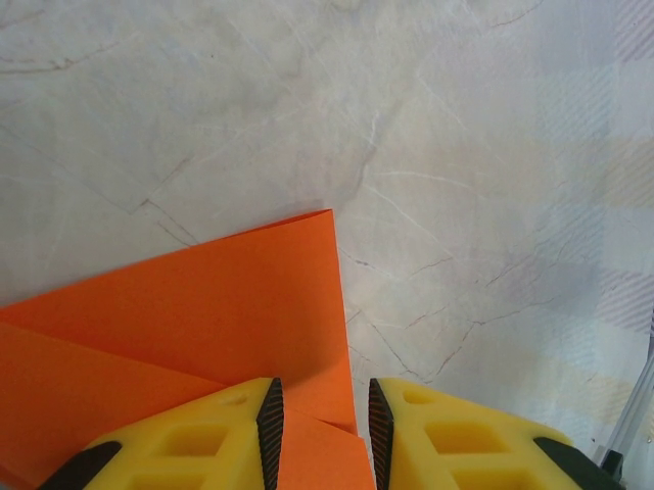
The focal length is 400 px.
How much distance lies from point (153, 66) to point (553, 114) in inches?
7.37

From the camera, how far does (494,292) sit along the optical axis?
171 millimetres

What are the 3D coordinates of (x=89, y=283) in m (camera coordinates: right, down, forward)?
(-0.038, 0.006, 0.066)

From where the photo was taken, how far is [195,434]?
0.070 metres

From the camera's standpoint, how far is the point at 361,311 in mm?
114

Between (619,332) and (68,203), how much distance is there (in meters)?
0.431

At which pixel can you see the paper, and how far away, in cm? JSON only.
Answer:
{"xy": [204, 306], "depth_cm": 8.0}

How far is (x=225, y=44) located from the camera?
0.251 ft

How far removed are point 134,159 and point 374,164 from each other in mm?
63

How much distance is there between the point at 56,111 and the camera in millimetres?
60

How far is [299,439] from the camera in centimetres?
10.2

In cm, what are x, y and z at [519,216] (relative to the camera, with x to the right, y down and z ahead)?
(8.9, -1.3, 17.8)

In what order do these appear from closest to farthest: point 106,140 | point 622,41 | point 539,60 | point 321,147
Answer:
1. point 106,140
2. point 321,147
3. point 539,60
4. point 622,41

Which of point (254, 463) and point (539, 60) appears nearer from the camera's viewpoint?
point (254, 463)

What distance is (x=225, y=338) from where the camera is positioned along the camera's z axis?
0.084m

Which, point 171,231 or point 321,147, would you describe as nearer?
point 171,231

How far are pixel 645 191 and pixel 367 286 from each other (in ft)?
1.185

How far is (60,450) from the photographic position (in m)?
0.066
